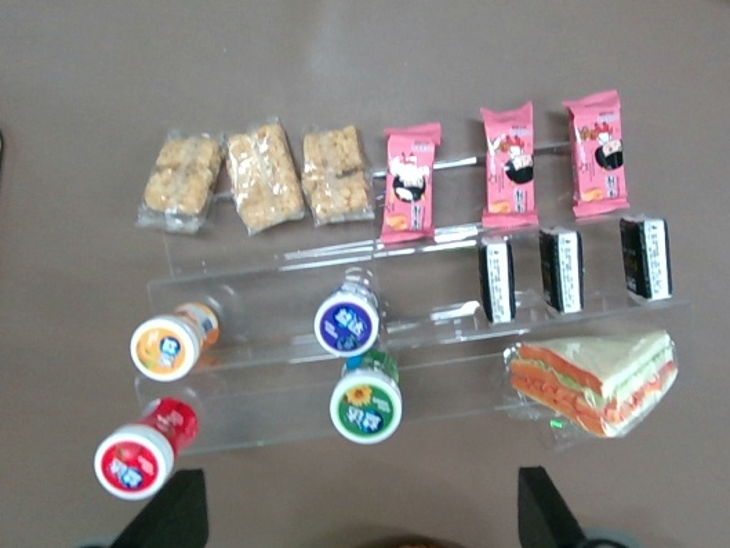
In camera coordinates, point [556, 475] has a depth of 64.4 cm.
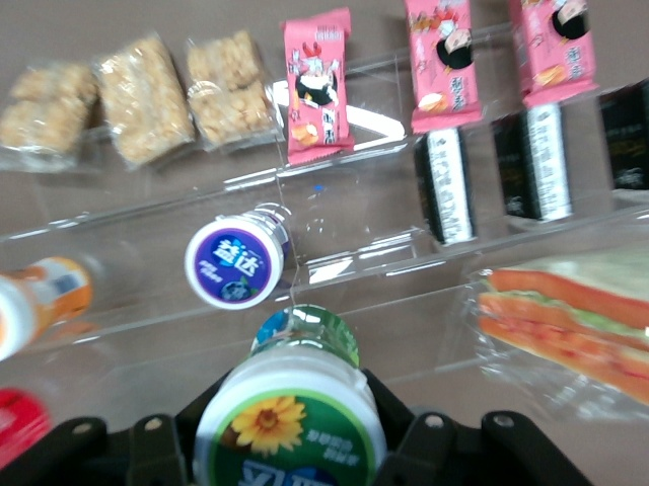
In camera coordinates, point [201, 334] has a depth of 40.6 cm.
